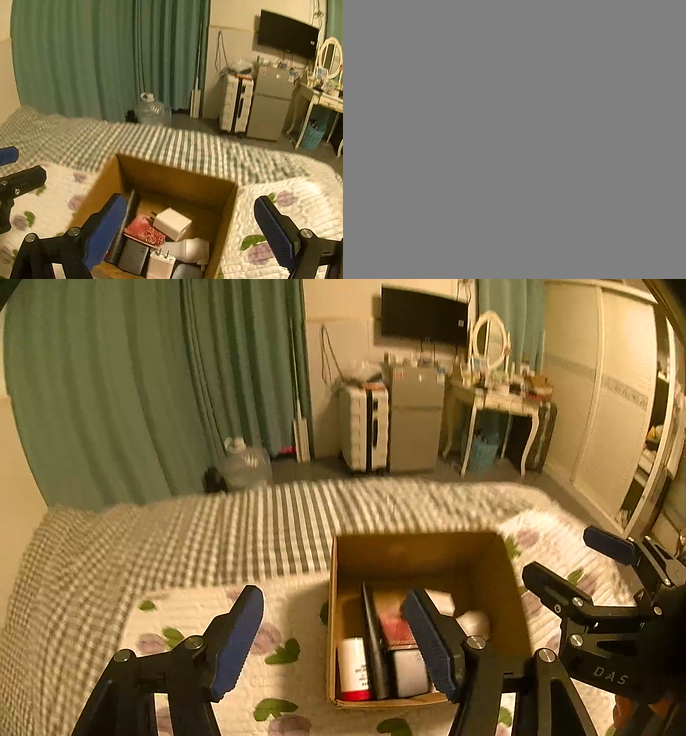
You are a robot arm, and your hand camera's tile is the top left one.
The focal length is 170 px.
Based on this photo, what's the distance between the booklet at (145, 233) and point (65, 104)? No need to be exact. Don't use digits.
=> one hundred twenty-eight centimetres
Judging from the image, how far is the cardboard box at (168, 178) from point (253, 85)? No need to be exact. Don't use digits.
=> one hundred fifty-seven centimetres
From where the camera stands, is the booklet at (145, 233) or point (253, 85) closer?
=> the booklet at (145, 233)
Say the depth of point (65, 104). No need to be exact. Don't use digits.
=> one hundred seventeen centimetres
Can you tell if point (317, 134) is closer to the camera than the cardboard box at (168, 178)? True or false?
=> false
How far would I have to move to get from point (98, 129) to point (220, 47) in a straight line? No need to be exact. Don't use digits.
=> one hundred seventy-five centimetres
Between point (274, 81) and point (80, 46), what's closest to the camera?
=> point (80, 46)
